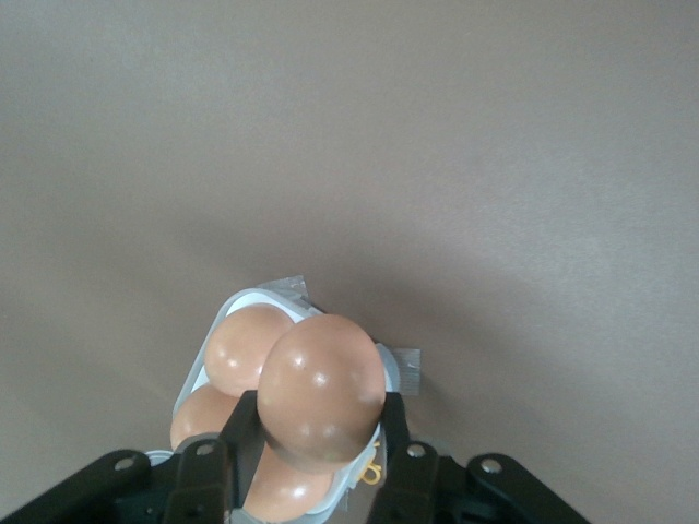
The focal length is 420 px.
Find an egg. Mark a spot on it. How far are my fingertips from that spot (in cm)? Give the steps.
Where the fingertips would meet: at (324, 417), depth ≈ 16.4 cm
Egg: at (321, 392), depth ≈ 13.4 cm
Forward = object depth − fingertip depth = 13.4 − 16.4 = -3.0 cm
Right of the fingertips ≈ 0.1 cm
Down from the fingertips ≈ -1.9 cm
Distance = √(forward² + right² + down²) = √((-3.0)² + 0.1² + (-1.9)²) = 3.6 cm
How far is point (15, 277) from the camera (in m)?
0.31
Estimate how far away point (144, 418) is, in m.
0.28
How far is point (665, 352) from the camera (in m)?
0.20
